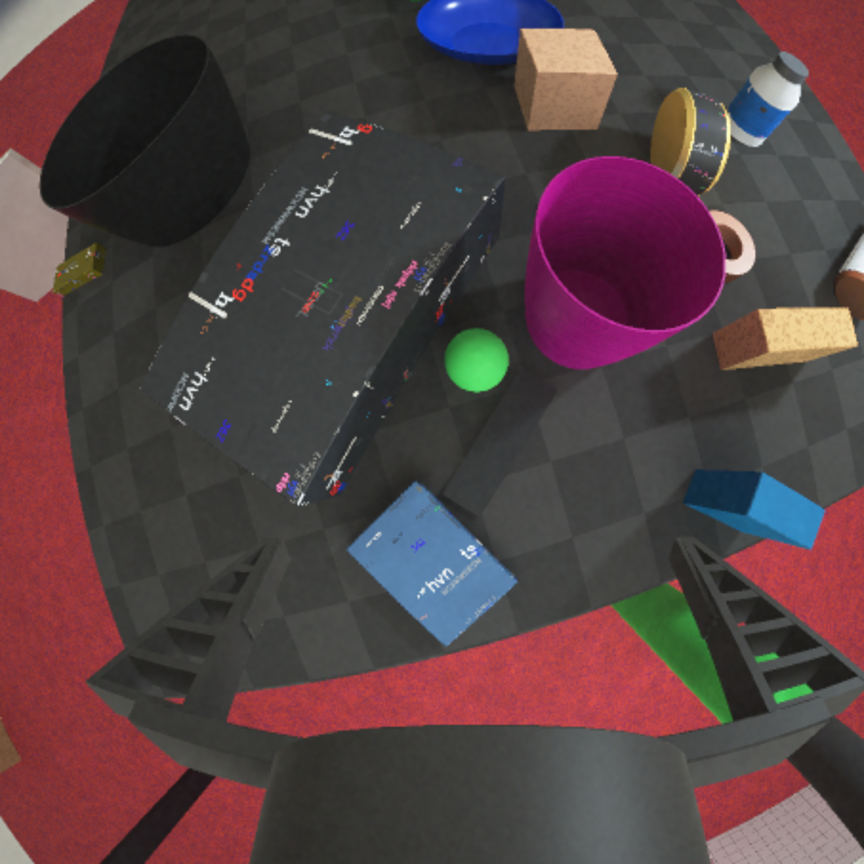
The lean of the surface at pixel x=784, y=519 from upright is 89 deg.
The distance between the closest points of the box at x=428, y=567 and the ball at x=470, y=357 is 2.5 in.
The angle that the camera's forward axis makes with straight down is 7 deg.
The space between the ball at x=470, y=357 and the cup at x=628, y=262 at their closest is 0.8 in.
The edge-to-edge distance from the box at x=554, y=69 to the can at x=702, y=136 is 1.8 in.
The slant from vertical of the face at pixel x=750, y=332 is 0 deg.
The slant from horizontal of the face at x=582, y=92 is 90 deg.
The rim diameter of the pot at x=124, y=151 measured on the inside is 6.6 in.
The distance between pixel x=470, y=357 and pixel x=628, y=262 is 4.8 in.
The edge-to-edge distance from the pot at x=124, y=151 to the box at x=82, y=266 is 1.2 in.
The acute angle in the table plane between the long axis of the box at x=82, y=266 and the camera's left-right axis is 9 deg.
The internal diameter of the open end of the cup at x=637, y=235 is 3.5 in.
